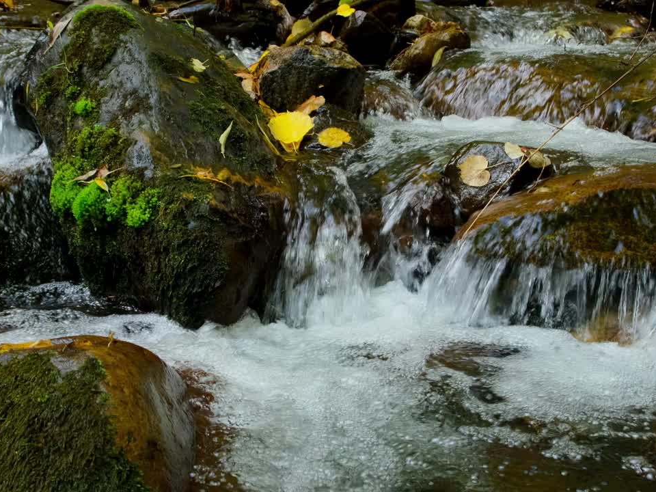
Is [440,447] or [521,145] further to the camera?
[521,145]

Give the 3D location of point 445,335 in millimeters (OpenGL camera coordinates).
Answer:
(663, -506, -3340)

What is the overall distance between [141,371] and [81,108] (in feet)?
6.79

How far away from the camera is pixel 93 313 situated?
3556 millimetres

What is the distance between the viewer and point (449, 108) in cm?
630

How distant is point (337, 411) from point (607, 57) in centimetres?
564

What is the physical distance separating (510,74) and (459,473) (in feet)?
16.6

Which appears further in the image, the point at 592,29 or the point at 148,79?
the point at 592,29

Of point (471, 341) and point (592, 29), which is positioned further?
point (592, 29)

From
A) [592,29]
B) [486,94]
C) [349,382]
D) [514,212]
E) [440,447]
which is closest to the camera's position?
[440,447]

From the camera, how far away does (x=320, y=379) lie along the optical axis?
9.50 feet

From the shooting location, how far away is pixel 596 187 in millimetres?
3493

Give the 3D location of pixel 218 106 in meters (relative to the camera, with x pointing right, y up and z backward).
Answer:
(-0.71, 0.90, -3.80)

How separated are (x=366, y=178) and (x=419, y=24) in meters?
4.34

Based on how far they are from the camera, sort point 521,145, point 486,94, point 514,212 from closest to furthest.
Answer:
1. point 514,212
2. point 521,145
3. point 486,94

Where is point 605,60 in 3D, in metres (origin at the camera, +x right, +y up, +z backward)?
(2.95, 1.98, -6.36)

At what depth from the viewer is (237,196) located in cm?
337

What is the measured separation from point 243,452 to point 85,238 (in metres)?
1.73

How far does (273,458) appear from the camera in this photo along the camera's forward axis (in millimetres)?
2287

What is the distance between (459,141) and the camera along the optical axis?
16.0 feet

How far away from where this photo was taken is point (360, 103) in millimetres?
5591

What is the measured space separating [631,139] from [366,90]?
251 centimetres

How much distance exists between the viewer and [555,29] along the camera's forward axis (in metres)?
8.63
